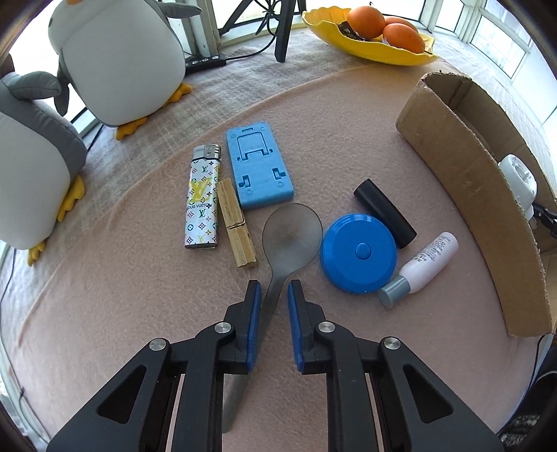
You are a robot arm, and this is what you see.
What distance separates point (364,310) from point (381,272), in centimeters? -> roughly 3 centimeters
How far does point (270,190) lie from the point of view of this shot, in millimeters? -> roughly 139 millimeters
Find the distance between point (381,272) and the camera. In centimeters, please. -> roughly 11 centimeters
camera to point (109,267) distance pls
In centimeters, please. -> roughly 14 centimeters
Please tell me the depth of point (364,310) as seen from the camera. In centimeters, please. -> roughly 12 centimeters
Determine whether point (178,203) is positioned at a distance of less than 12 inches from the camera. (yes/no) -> yes
